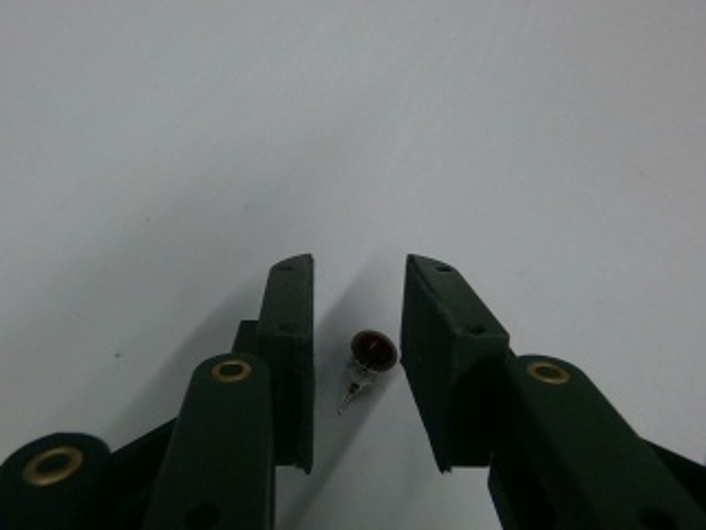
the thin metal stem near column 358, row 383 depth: 4.7 in
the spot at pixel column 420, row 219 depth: 5.5 in
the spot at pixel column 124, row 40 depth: 6.1 in
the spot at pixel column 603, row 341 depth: 5.2 in
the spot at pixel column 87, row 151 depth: 5.3 in
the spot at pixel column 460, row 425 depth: 3.0 in
